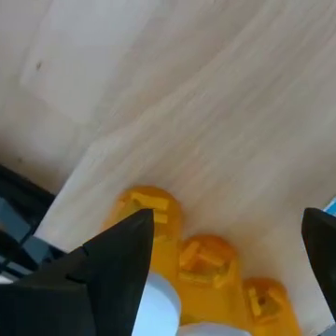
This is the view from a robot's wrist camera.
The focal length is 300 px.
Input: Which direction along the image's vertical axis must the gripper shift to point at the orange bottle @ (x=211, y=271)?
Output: down
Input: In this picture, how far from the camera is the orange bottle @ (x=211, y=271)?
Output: 16.0 centimetres
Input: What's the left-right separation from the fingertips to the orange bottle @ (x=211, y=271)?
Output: 0.4 centimetres left
